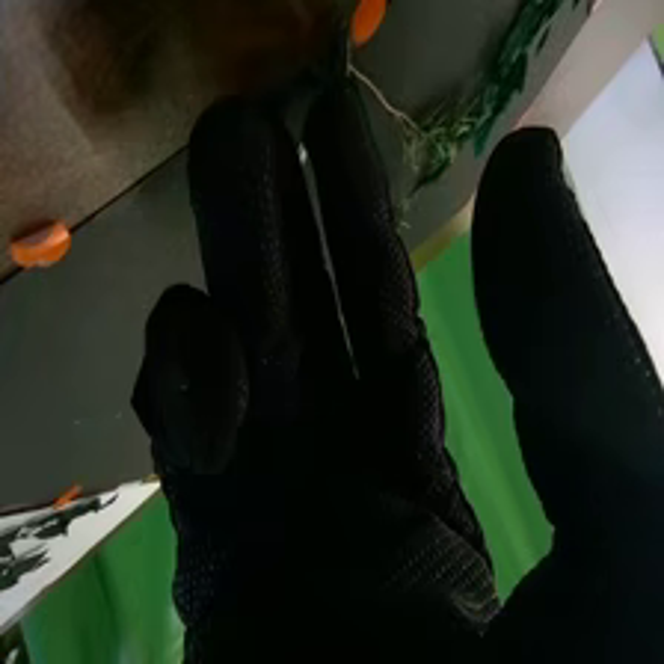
Comparing point <1, 452> and point <170, 540>, the smaller distance from the camera belongs to point <1, 452>.
The range from the camera to point <96, 600> is 1.25 metres.
Point <108, 573> and point <90, 609> are 0.09 metres apart.
Point <170, 540> lies at a distance from point <167, 615> of about 0.15 metres.
